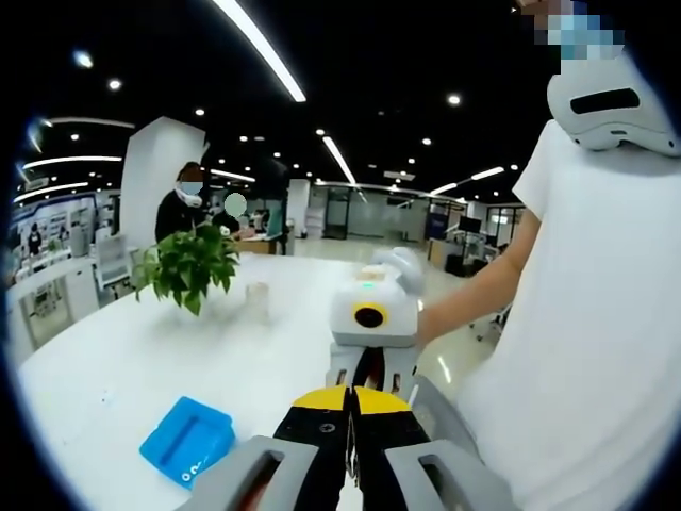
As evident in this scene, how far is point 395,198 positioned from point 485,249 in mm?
2436

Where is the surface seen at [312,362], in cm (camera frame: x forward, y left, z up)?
(54.9, 10.8, -22.0)

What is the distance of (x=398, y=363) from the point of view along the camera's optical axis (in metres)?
0.181

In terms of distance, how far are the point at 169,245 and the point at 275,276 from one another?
2.311 feet

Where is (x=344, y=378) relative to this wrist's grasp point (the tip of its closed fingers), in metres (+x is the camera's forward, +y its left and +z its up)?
(0.064, 0.012, -0.028)

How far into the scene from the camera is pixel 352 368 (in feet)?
0.609

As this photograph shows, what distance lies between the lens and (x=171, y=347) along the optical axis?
0.470 meters

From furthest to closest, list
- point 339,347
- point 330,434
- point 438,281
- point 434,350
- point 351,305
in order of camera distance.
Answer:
1. point 438,281
2. point 434,350
3. point 339,347
4. point 351,305
5. point 330,434

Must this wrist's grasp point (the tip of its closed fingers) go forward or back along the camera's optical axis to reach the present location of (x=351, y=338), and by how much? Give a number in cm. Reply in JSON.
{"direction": "forward", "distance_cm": 7.7}

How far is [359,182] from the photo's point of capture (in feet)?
16.474

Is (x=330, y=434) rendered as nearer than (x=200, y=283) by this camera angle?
Yes

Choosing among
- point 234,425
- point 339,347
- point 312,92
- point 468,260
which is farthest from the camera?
point 468,260

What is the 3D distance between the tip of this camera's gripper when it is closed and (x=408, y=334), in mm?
75

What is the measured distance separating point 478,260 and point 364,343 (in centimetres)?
483.4

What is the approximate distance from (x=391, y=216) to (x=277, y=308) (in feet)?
15.862

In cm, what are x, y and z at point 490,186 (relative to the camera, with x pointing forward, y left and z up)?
(476.5, -356.6, 237.8)

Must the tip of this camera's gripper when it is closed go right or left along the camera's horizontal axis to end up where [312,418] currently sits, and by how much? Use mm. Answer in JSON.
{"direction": "left", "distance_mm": 19}

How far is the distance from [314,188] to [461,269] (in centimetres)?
385.6

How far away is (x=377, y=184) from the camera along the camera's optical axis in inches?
198.38

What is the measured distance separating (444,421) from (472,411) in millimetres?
49

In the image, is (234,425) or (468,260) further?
(468,260)

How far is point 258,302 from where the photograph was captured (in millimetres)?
666

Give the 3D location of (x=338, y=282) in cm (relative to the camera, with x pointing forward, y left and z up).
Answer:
(120.8, 8.0, -2.8)

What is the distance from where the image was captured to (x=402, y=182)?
5022mm

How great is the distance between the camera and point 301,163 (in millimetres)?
4849

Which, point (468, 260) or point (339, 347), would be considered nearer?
point (339, 347)

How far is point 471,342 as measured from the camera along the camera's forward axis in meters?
2.086
